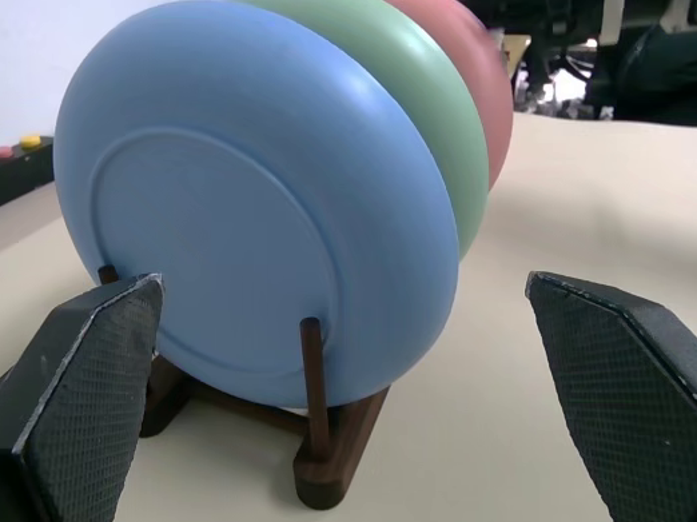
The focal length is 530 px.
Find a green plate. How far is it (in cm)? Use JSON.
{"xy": [378, 35], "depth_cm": 21.7}
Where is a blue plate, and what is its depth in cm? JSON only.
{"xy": [235, 159], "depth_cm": 17.6}
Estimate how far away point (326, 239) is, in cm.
17.9
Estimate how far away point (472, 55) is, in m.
0.28
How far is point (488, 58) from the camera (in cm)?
28.6
